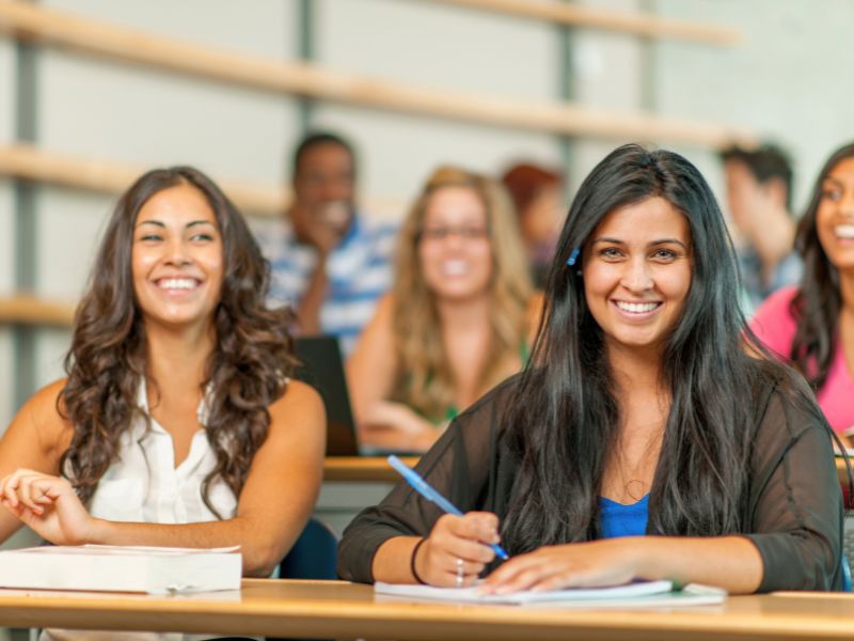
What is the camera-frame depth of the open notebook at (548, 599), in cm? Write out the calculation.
Edge pixels: (375, 592), (726, 595)
Physical size across the view ≈ 37.0 cm
Size in the image = sqrt((726 - 375)^2 + (595 - 592)^2) = 351 px
Focal length ≈ 2690 px
Depth = focal length * physical size / size in the image = 2690 * 37.0 / 351 = 283.6 cm
